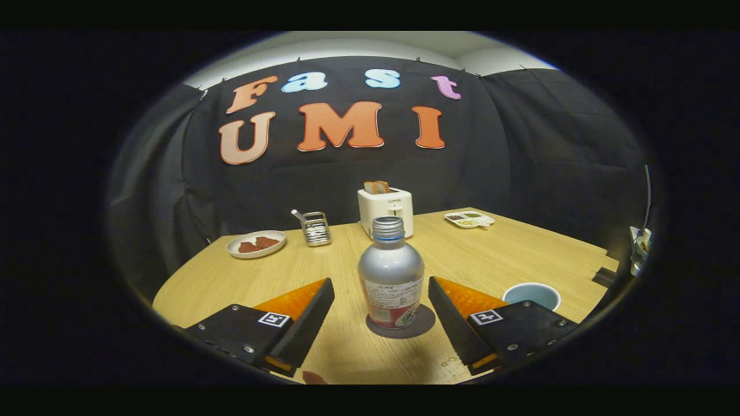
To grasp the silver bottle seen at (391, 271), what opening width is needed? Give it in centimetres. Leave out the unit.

5.9

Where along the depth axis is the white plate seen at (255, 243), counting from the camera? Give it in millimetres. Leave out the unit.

473

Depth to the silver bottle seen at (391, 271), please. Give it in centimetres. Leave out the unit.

15.2

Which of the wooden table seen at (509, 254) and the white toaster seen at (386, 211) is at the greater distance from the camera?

white toaster

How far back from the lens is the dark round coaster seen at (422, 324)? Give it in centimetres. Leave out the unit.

18.7

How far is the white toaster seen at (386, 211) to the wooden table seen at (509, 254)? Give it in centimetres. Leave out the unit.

31.5

